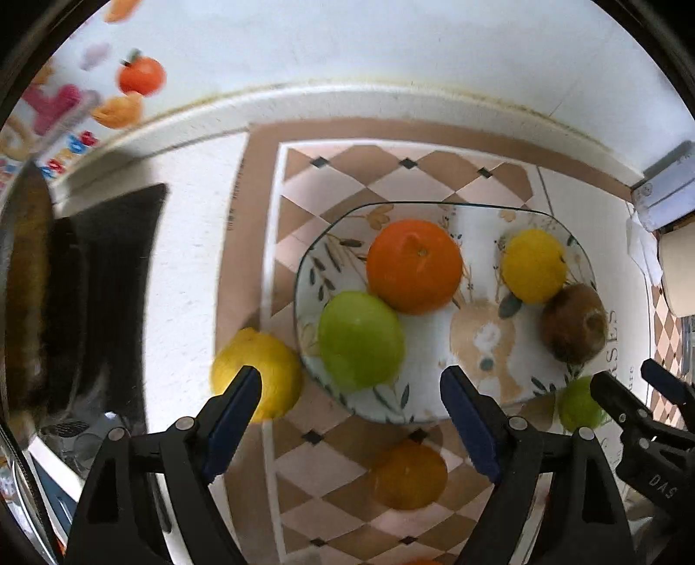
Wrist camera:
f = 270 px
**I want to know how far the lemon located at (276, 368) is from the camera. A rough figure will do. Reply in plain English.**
Around 15 cm.

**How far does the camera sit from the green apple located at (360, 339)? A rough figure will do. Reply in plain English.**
I'd estimate 14 cm.

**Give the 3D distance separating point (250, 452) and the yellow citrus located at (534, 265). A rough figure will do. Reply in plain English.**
About 26 cm, straight-line.

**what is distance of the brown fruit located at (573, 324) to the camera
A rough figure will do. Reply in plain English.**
Approximately 14 cm.

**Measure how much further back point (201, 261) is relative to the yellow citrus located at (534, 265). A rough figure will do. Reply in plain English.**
6 cm, approximately.

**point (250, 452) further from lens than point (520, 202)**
No

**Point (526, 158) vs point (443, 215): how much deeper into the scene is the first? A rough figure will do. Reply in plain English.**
Point (526, 158) is 4 cm farther back.

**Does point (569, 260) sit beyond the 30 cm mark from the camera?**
No

